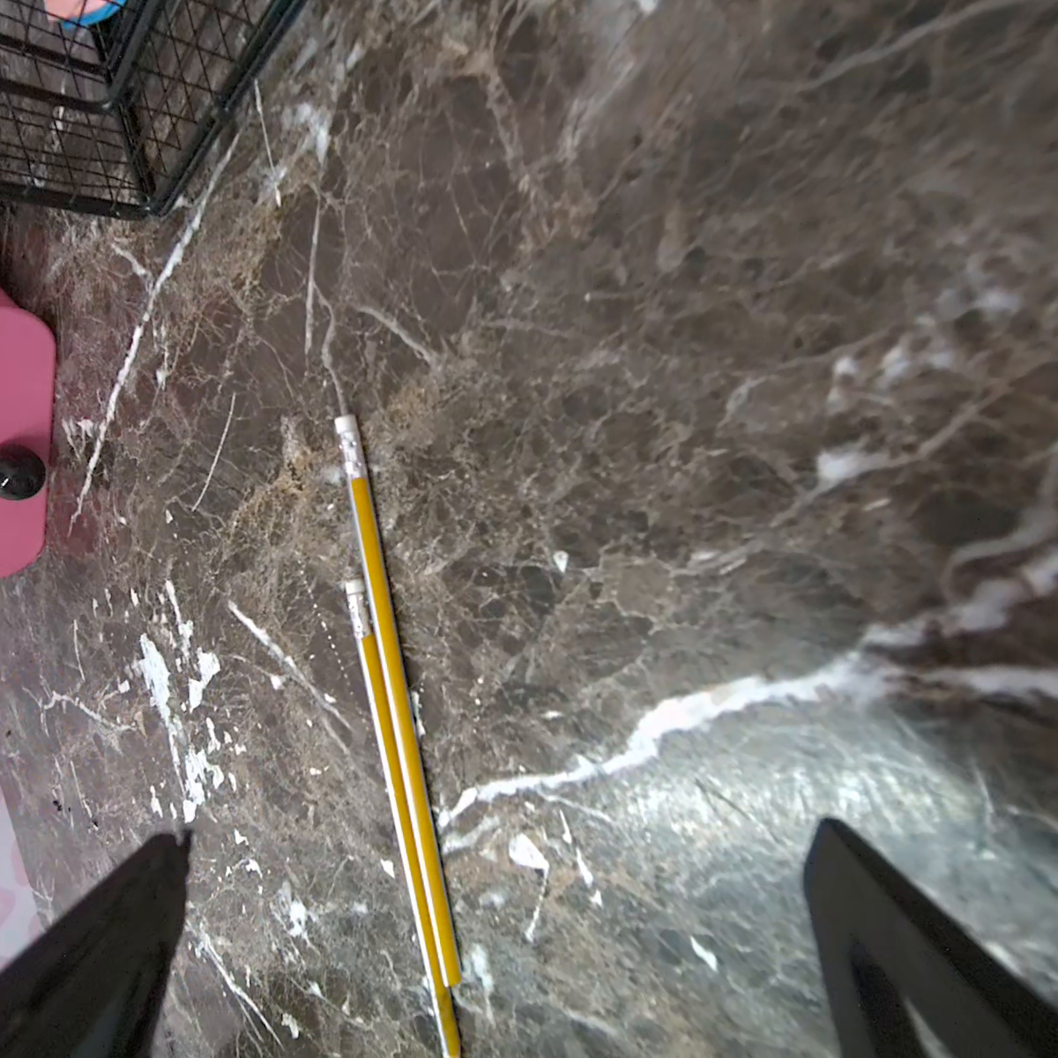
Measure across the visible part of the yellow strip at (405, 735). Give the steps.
Real span ≈ 17.1 cm
Edges: (356, 478), (453, 984)
Span in pixels = √((453 - 356)² + (984 - 478)²) = 515 px
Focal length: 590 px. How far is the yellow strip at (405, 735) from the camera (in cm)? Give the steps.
Distance = focal length · real span / span in pixels = 590 · 17.1 / 515 = 19.6 cm
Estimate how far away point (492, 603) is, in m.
0.177
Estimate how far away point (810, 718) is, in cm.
12.8
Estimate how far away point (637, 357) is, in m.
0.138
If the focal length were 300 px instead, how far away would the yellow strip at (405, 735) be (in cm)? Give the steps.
Distance = focal length · real span / span in pixels = 300 · 17.1 / 515 = 10.0 cm
